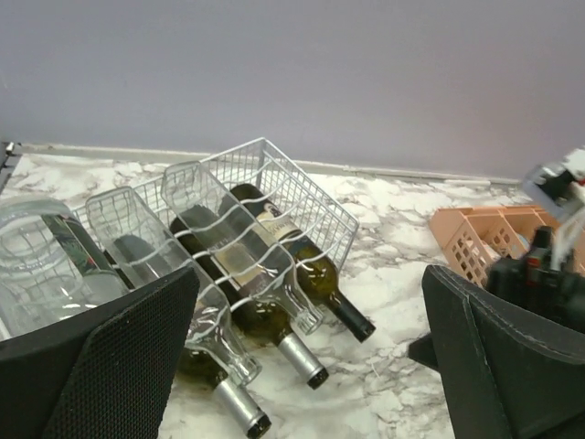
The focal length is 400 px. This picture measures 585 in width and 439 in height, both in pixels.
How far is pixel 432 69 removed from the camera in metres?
0.684

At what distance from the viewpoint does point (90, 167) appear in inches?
27.67

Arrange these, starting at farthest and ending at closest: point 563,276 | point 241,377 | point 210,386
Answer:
1. point 210,386
2. point 241,377
3. point 563,276

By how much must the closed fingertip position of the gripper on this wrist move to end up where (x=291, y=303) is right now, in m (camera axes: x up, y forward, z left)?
(-0.071, 0.285, 0.007)

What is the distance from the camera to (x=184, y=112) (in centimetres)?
71.1

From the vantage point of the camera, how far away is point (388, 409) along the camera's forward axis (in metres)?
0.497

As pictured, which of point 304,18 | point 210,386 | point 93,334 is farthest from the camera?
point 304,18

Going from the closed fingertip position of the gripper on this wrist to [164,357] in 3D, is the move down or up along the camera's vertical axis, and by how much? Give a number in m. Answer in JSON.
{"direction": "down", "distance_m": 0.021}

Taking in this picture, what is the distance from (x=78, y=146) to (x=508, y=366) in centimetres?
80.3

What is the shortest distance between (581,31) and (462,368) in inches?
31.70

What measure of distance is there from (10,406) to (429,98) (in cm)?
77.1

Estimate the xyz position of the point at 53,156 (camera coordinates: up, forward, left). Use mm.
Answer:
(106, 708, 404)

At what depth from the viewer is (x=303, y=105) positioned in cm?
72.0

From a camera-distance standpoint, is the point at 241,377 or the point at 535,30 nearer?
the point at 241,377

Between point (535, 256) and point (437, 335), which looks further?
point (535, 256)

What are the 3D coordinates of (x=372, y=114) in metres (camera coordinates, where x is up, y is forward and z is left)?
(0.199, 0.745, -0.153)

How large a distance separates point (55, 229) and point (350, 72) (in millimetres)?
510

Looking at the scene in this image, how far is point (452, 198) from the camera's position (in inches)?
31.86

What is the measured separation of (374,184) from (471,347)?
2.362 ft

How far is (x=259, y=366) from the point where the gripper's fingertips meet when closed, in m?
0.260

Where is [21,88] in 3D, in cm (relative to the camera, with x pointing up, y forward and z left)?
(20.5, 65.8, 42.2)

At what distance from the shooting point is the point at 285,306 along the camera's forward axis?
17.24 inches

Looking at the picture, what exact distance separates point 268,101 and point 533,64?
0.493 m

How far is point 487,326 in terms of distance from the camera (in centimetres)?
8.8

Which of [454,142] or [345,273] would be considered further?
[454,142]

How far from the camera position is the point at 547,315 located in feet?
0.817

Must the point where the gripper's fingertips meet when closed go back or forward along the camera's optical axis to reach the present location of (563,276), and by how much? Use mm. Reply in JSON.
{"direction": "forward", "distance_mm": 101}
